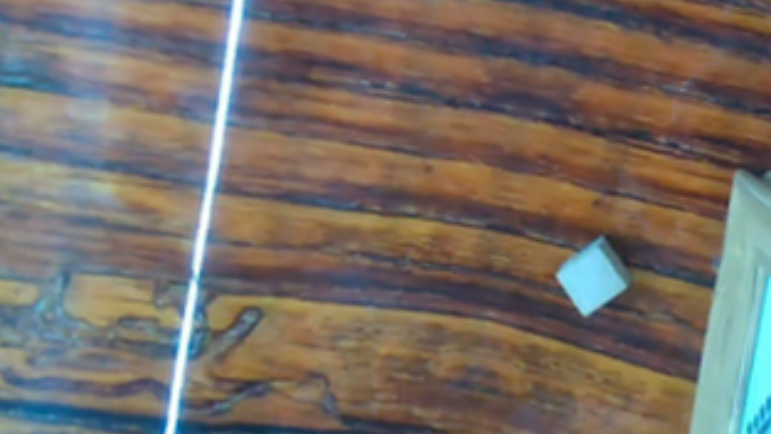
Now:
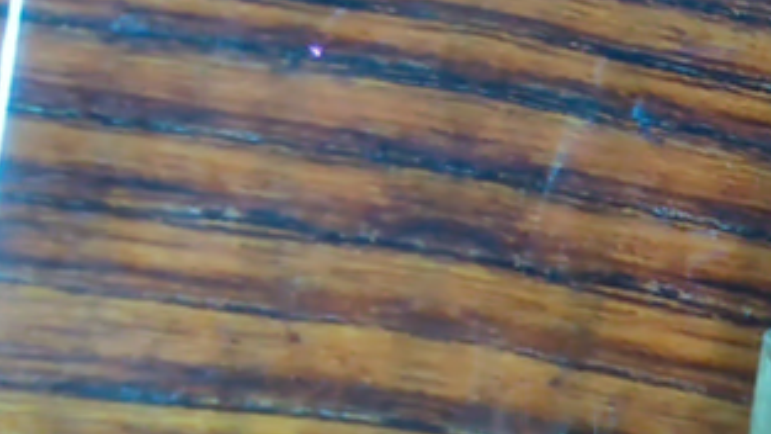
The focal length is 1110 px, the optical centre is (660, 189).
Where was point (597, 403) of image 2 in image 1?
[624, 217]
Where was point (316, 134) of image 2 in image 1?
[442, 33]
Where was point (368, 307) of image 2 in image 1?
[475, 149]
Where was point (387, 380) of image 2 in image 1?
[488, 199]
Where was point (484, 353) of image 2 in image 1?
[549, 182]
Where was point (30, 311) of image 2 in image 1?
[262, 147]
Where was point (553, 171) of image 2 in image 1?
[596, 60]
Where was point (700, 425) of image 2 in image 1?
[694, 235]
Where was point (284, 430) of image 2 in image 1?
[422, 229]
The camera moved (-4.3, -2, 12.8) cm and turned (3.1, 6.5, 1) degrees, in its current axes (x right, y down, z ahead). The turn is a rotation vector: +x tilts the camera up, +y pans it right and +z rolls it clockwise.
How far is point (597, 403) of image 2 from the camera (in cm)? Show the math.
Same point in image 1: (624, 217)
Lens distortion: small
Without the rotation = (624, 217) rotated by (-3.1, -6.5, -1) degrees = (498, 280)
Parallax in y = 280 - 403 = -123 px
Pixels from centre = 280 - 189 = 91 px
Depth = (focal length * move down - pixels from centre * move ahead) / parallax = (1110 * (-2) - 91 * 12.8) / (-123) = (-2220 - 1164.8) / (-123) = -3384.8 / (-123) = 27.5 cm
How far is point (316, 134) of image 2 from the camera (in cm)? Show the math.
Same point in image 1: (442, 33)
Lens distortion: small
Without the rotation = (442, 33) rotated by (-3.1, -6.5, -1) degrees = (307, 95)
Parallax in y = 95 - 134 = -39 px
Pixels from centre = 95 - 189 = -94 px
Depth = (focal length * move down - pixels from centre * move ahead) / parallax = (1110 * (-2) - (-94) * 12.8) / (-39) = (-2220 - (-1203.2)) / (-39) = -1016.8 / (-39) = 26.1 cm
